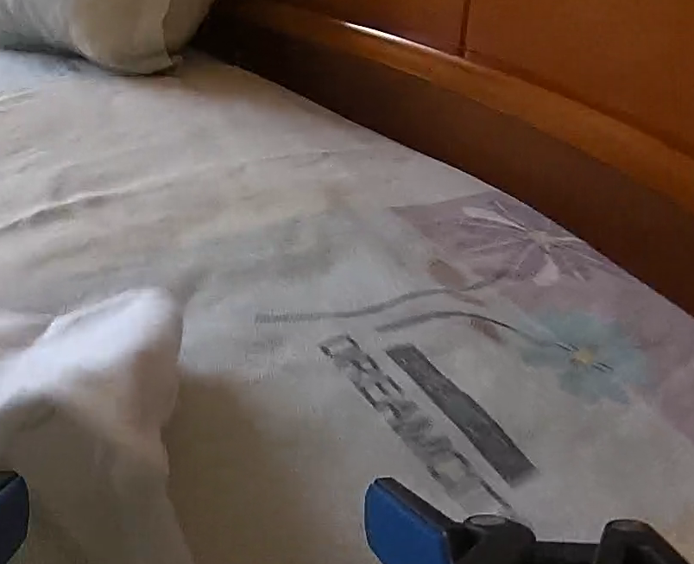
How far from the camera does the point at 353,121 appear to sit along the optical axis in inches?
19.59

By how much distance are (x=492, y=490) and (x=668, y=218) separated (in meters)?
0.197

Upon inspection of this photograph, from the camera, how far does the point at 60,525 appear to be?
149 mm

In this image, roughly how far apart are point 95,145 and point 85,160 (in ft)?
0.092

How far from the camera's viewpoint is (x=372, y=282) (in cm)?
28.0

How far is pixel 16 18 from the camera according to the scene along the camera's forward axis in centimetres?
62.6

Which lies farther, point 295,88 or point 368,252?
point 295,88

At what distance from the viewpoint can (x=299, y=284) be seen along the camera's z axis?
27.4 cm

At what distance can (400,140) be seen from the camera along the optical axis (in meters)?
0.459

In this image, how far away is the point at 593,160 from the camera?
1.099 ft

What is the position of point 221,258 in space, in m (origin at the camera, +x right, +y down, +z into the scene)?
(-0.056, -0.011, 0.287)

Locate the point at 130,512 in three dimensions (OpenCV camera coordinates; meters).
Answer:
(-0.050, 0.055, 0.141)

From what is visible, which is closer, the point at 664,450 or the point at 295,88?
the point at 664,450

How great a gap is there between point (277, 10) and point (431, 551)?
0.545m

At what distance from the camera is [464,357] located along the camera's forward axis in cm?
24.0

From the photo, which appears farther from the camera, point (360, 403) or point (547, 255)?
point (547, 255)

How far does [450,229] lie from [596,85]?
124 mm
